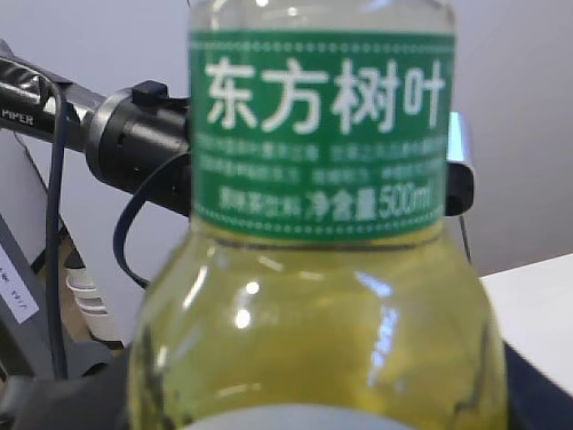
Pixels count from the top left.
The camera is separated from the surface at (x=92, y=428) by 7.7cm.
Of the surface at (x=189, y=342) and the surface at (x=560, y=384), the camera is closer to the surface at (x=189, y=342).
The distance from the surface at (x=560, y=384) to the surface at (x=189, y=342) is 61.1cm.
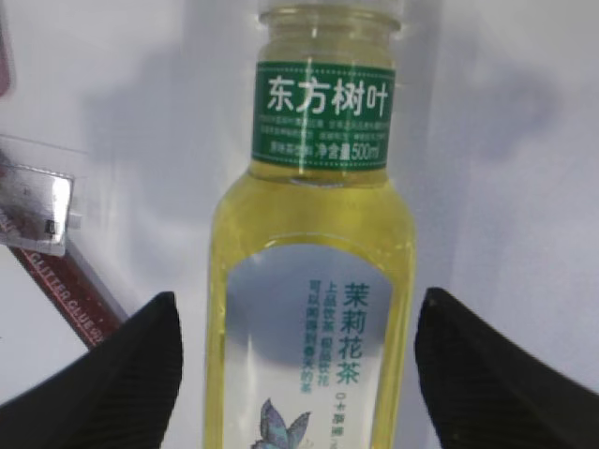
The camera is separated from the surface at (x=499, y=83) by 16.4cm.
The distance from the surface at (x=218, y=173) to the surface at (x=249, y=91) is 3.3cm.
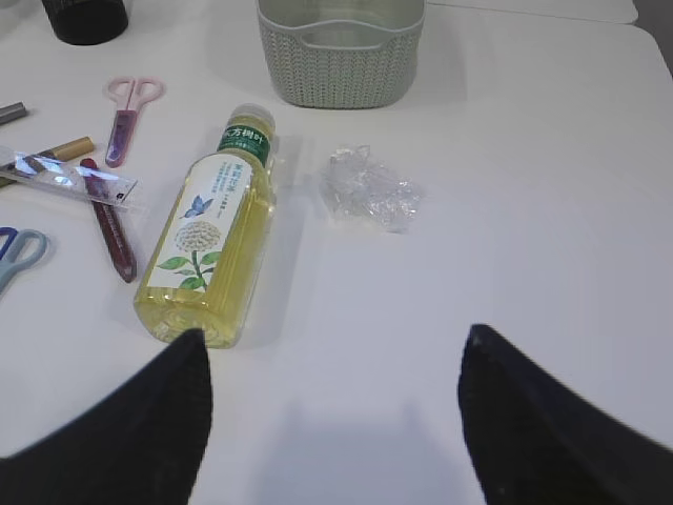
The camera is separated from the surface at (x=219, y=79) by 53.6cm.
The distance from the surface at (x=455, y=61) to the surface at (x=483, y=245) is 25.0cm.
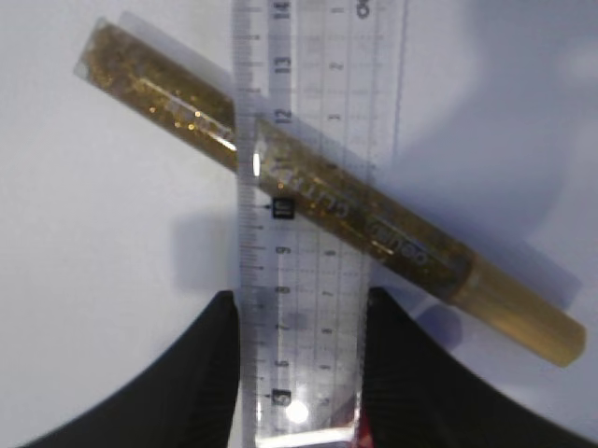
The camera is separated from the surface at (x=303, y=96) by 10.3cm.
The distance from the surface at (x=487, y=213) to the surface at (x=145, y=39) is 9.4cm.
